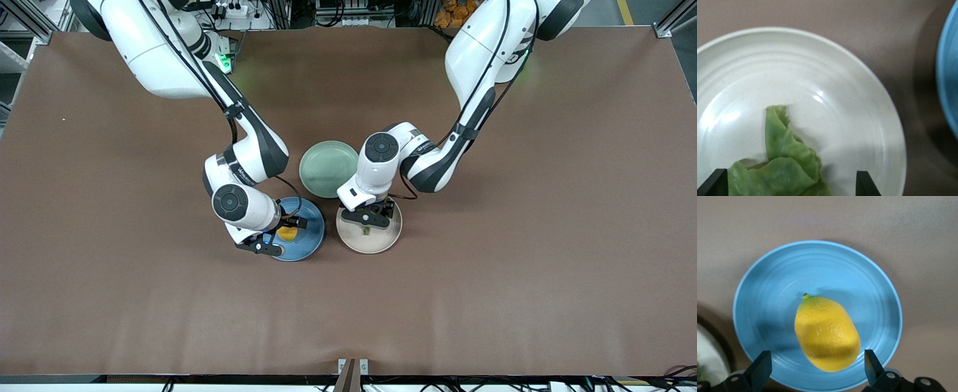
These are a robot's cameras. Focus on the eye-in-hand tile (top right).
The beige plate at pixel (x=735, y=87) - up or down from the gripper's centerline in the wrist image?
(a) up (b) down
a
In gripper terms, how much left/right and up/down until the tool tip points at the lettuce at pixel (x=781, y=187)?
0.3 inches to the left; 0.2 inches down
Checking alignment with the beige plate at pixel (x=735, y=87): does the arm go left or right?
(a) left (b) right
a
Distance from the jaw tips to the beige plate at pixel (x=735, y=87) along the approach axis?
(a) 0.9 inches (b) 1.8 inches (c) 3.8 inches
a
